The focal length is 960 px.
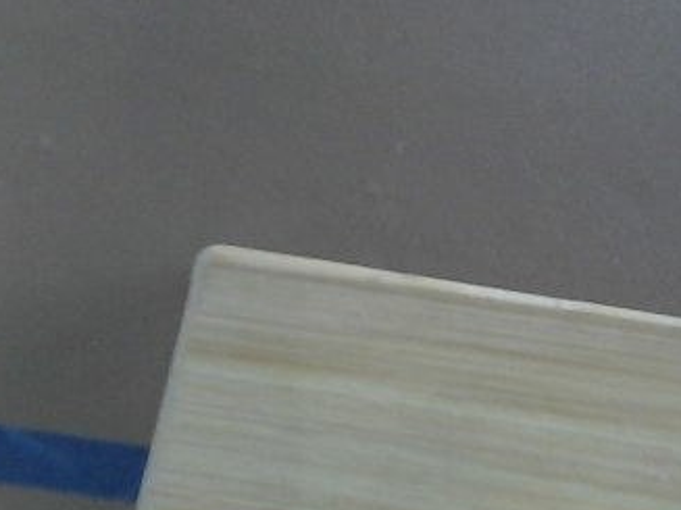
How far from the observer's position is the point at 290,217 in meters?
0.19

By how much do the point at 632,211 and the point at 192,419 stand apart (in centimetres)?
9.1

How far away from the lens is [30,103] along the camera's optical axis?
0.667ft

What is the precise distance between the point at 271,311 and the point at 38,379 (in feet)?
0.17

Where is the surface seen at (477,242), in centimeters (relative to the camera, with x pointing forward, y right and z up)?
(18.7, 2.7, 0.2)

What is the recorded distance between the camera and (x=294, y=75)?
0.20m

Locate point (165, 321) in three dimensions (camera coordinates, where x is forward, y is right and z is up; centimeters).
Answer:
(19.2, -3.3, -1.3)

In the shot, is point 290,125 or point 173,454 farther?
point 290,125

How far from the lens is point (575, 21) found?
192 millimetres

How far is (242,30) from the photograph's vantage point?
0.20 m

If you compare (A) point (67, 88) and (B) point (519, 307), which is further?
(A) point (67, 88)

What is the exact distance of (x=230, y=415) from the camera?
0.17 meters

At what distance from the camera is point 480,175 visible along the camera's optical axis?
0.19m

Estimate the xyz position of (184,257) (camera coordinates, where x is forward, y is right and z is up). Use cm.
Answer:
(19.4, -3.0, 0.0)

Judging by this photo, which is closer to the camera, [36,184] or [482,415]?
[482,415]

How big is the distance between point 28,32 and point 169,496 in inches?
3.99

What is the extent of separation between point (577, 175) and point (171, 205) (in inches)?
3.18

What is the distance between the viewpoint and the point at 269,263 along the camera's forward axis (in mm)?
172

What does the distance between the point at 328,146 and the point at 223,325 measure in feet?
0.15

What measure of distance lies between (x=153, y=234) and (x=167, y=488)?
0.05 m

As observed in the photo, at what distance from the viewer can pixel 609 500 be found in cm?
15.8
